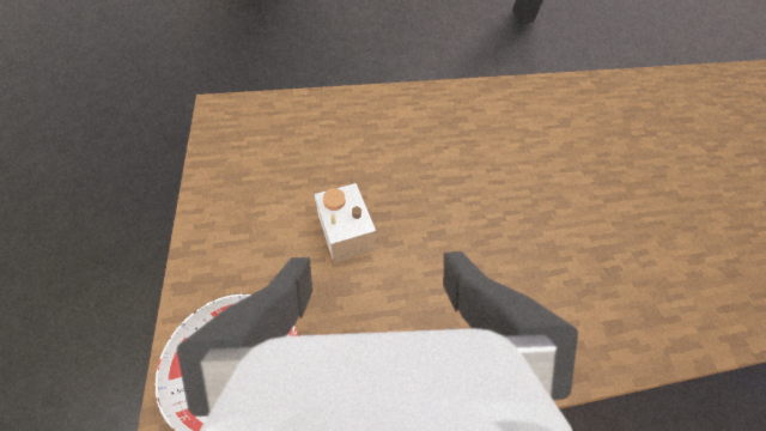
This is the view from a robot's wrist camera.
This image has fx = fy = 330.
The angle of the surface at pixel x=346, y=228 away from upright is 90 degrees.
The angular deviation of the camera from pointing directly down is 33 degrees.
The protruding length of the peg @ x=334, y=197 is 1.0 cm.
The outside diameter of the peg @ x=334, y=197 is 2.8 cm.
